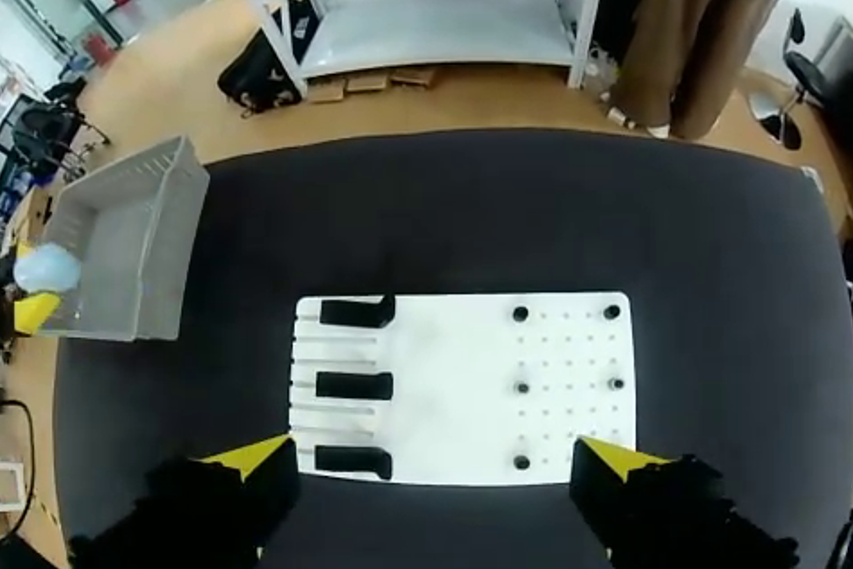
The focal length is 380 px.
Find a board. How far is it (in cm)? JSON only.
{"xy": [469, 343], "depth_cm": 30.9}
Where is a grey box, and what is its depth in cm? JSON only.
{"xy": [130, 243], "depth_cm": 39.0}
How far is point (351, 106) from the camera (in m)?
1.344
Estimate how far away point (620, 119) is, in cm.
118.1
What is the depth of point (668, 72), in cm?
88.3
